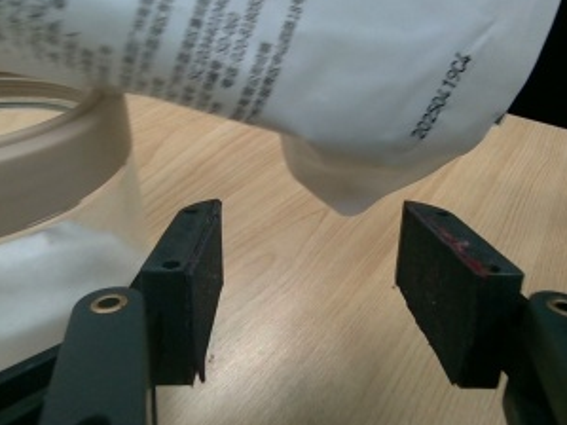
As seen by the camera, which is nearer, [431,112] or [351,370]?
[431,112]

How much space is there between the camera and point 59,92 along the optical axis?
0.116m

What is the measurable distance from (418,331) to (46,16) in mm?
156

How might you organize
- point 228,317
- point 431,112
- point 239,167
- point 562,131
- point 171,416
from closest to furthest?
point 431,112
point 171,416
point 228,317
point 239,167
point 562,131

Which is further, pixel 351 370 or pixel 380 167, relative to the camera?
pixel 351 370

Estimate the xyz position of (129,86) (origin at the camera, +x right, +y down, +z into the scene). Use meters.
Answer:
(-0.030, -0.024, 0.078)

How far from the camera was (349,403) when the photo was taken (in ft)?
0.454

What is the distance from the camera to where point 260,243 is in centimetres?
20.0

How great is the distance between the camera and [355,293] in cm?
17.8

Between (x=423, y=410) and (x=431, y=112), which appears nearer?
(x=431, y=112)

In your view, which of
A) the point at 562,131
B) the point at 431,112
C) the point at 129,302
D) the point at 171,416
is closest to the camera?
the point at 129,302

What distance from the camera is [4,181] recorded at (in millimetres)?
76

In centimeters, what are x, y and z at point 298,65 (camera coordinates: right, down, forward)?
(0.3, -2.8, 7.8)

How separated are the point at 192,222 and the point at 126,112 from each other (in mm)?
38

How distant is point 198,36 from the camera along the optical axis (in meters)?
0.072

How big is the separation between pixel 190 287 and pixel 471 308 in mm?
49

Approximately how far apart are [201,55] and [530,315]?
0.071 m

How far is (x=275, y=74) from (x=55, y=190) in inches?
2.01

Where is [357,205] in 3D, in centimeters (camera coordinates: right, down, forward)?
(1.9, -0.2, 10.7)

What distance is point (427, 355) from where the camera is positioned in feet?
0.508

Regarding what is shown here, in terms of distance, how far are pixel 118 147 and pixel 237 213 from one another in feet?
0.400

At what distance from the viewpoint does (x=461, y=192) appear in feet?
0.813

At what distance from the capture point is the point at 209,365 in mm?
146
